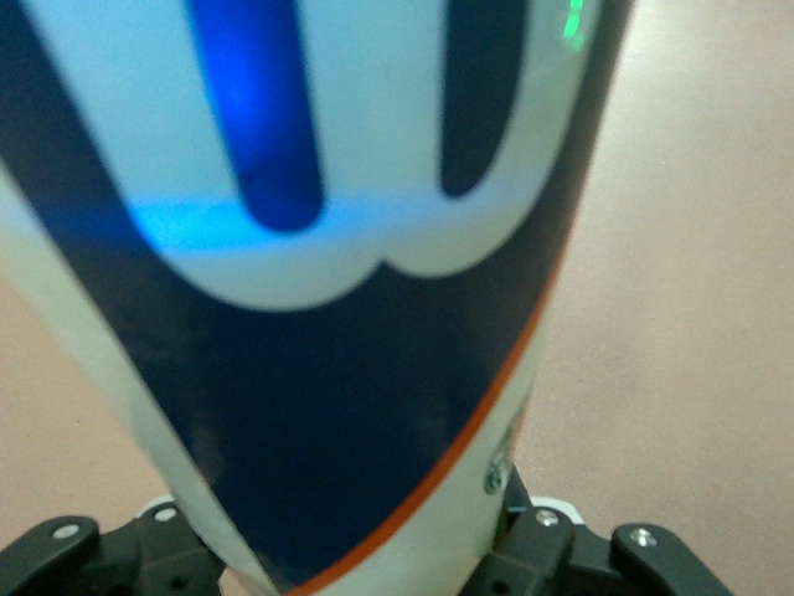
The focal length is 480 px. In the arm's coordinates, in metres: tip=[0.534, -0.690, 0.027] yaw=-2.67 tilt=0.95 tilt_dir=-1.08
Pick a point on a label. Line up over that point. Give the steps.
Label: at (372, 311)
Where the gripper would land: (377, 523)
Offset right in the picture ≈ 0.013 m
Offset up in the picture ≈ -0.043 m (measured parallel to the ground, though from here the point appears above the landing spot)
Picture right, in the arm's axes = (cos(yaw), sin(yaw)) = (cos(-2.67), sin(-2.67)) = (-0.891, -0.454)
Picture up, in the arm's axes = (-sin(yaw), cos(yaw)) = (0.454, -0.891)
Move = offset right · picture right + offset up · picture up = 0.013 · (-0.891, -0.454) + (-0.043) · (0.454, -0.891) = (-0.031, 0.032) m
Target = tip + move = (0.534, -0.690) + (-0.031, 0.032) = (0.503, -0.658) m
Length of the move = √((-0.031)² + 0.032²) = 0.045 m
Already lined up (within 0.02 m)? 0.045 ≥ 0.02, so no
